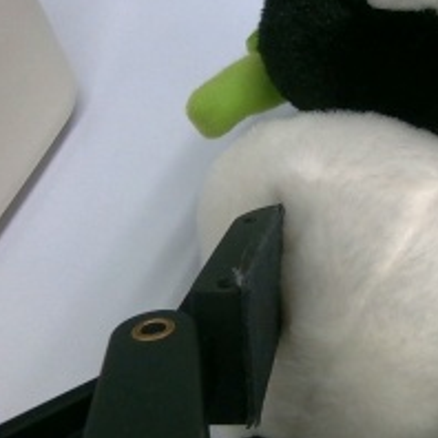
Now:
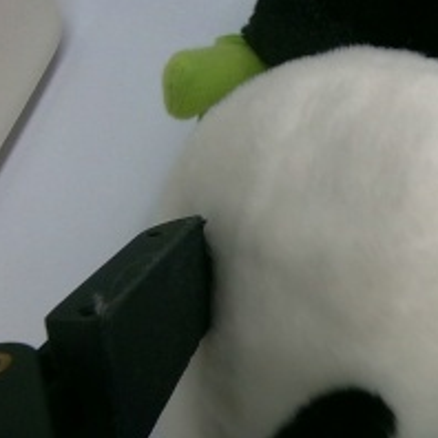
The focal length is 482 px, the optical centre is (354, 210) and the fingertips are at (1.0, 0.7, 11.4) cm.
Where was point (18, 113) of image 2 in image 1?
[27, 177]
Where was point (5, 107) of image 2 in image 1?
[14, 171]
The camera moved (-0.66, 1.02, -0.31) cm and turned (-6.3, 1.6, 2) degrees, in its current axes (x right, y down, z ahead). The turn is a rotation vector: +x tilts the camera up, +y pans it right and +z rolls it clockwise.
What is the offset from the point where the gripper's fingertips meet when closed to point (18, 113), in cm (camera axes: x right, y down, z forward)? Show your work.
In image 1: (27, 177)
Lens distortion: small
Without the rotation = (27, 177) rotated by (6.3, -1.6, -2) degrees = (1, 134)
Parallax in y = 134 - 113 = 21 px
Pixels from centre = 134 - 210 = -76 px
Depth = (focal length × move down - pixels from centre × move ahead) / parallax = (482 × 1.02 - (-76) × (-0.31)) / 21 = (491.64 - 23.56) / 21 = 468.08 / 21 = 22.3 cm
Right of the camera ≈ -15.7 cm
Down from the camera ≈ -4.5 cm
From the fingertips = (right, down, depth) - fingertips = (-15.7, -4.5, 22.3) - (1.0, 0.7, 11.4) = (-16.7, -5.2, 10.9) cm
Would the fingertips close on that exact spot? no
